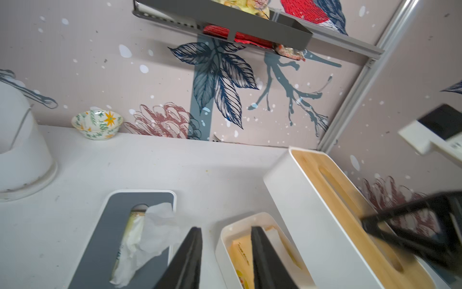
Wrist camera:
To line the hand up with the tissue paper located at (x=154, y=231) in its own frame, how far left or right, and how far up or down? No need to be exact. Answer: The sideways and vertical offset from the gripper's axis to the tissue paper located at (x=154, y=231) is 11 cm to the left and 13 cm down.
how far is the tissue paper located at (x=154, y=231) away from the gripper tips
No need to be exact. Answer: About 20 cm from the tissue paper located at (x=154, y=231).
